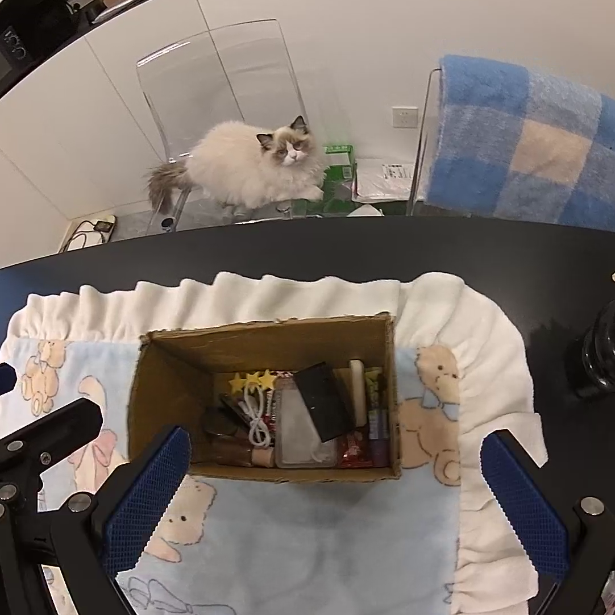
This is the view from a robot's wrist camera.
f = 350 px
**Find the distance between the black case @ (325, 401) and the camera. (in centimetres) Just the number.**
30.6

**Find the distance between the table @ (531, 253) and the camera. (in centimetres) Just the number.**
38.4

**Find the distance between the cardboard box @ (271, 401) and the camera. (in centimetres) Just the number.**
34.2

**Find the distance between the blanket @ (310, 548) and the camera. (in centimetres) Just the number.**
29.4

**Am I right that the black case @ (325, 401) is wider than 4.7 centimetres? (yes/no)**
No

